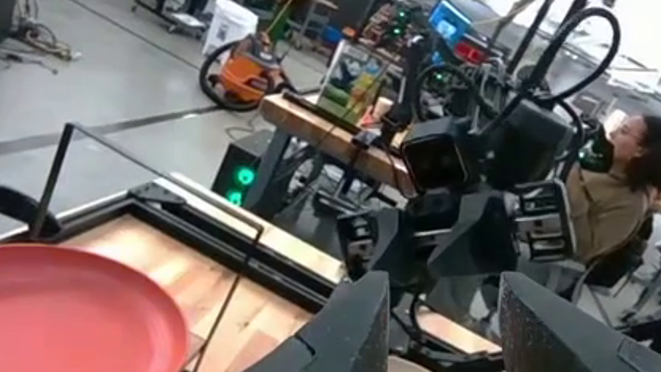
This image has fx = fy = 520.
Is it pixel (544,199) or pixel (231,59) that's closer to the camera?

pixel (544,199)

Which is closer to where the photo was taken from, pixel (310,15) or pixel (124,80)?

pixel (124,80)

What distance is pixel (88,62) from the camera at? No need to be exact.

4.1m

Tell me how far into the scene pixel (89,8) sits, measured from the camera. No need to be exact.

5.3m

